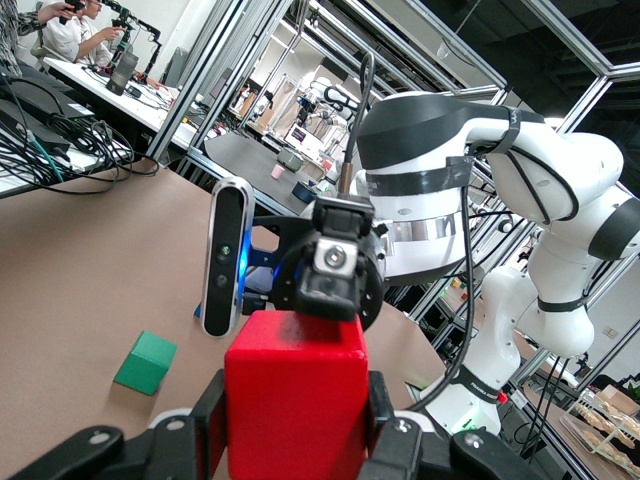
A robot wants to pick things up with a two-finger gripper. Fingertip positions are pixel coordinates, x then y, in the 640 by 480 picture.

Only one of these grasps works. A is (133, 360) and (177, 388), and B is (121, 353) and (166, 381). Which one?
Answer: B

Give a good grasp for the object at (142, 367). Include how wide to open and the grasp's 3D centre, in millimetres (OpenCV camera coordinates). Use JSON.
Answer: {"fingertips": [[119, 354], [170, 376]], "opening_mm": 72, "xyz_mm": [-237, 162, 514]}

